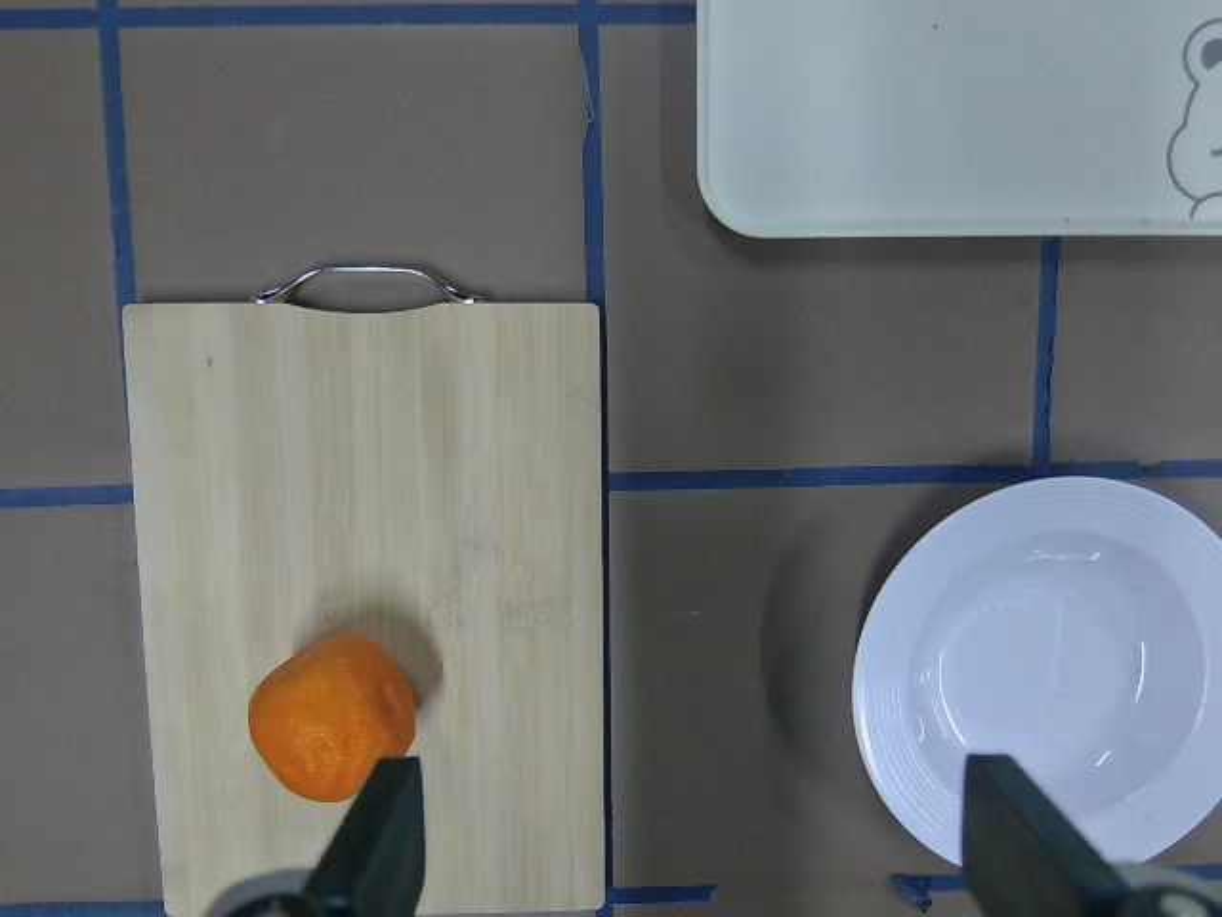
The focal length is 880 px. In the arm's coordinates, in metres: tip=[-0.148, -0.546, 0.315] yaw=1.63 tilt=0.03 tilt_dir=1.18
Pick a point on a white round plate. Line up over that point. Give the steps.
White round plate: pixel (1045, 631)
Where the gripper would land: (624, 499)
Gap right in the picture ≈ 0.231 m
Gap up in the picture ≈ -0.078 m
Picture right, in the arm's axes = (cos(yaw), sin(yaw)) = (cos(1.63), sin(1.63)) = (-0.059, 0.998)
Picture up, in the arm's axes = (-sin(yaw), cos(yaw)) = (-0.998, -0.059)
Move = gap right × picture right + gap up × picture up = 0.231 × (-0.059, 0.998) + (-0.078) × (-0.998, -0.059) = (0.064, 0.235) m
New position = tip + move = (-0.148, -0.546) + (0.064, 0.235) = (-0.084, -0.311) m
Length of the move = √(0.064² + 0.235²) = 0.244 m
Lined up before the move (within 0.02 m)? 0.244 ≥ 0.02, so no
